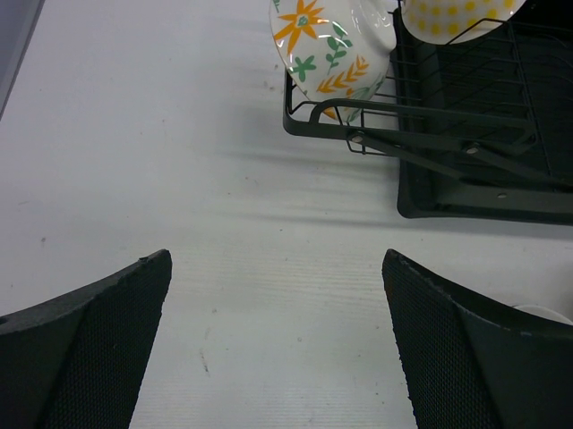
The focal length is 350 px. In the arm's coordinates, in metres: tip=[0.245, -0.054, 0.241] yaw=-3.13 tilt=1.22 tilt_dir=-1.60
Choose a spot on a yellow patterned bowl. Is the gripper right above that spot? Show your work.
Yellow patterned bowl: at (434, 21)
Where the gripper would land: (253, 322)
Offset right in the image ≈ 0.154 m
Offset up in the image ≈ 0.263 m
Image right, in the arm's axes = (cos(yaw), sin(yaw)) = (cos(-3.13), sin(-3.13)) = (-1.000, -0.012)
Image up, in the arm's axes = (-sin(yaw), cos(yaw)) = (0.012, -1.000)
Move = offset right · image right + offset up · image up = 0.154 · (-1.000, -0.012) + 0.263 · (0.012, -1.000) = (-0.151, -0.265) m
New position = tip + move = (0.245, -0.054) + (-0.151, -0.265) = (0.094, -0.319) m
Length of the move = √((-0.151)² + (-0.265)²) = 0.305 m
Lined up (within 0.02 m)? 0.305 ≥ 0.02, so no
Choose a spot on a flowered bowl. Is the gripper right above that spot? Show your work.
Flowered bowl: at (335, 44)
Where the gripper would land: (253, 322)
Offset right in the image ≈ 0.041 m
Offset up in the image ≈ 0.169 m
Image right, in the arm's axes = (cos(yaw), sin(yaw)) = (cos(-3.13), sin(-3.13)) = (-1.000, -0.012)
Image up, in the arm's axes = (-sin(yaw), cos(yaw)) = (0.012, -1.000)
Move = offset right · image right + offset up · image up = 0.041 · (-1.000, -0.012) + 0.169 · (0.012, -1.000) = (-0.039, -0.169) m
New position = tip + move = (0.245, -0.054) + (-0.039, -0.169) = (0.206, -0.223) m
Length of the move = √((-0.039)² + (-0.169)²) = 0.173 m
Lined up (within 0.02 m)? 0.173 ≥ 0.02, so no
